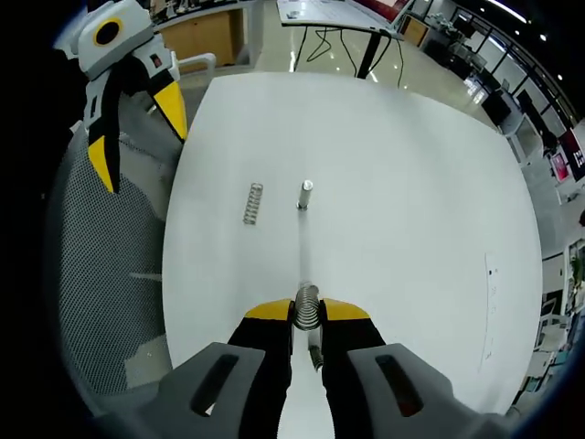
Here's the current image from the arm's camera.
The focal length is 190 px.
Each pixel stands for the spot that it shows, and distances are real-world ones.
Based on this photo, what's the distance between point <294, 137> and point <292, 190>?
3.7 inches
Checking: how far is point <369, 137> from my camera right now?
11.9 inches
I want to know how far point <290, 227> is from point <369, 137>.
8.3 inches
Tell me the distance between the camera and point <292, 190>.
10.1 inches
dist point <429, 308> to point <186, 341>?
13.3 inches
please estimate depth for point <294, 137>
11.3 inches
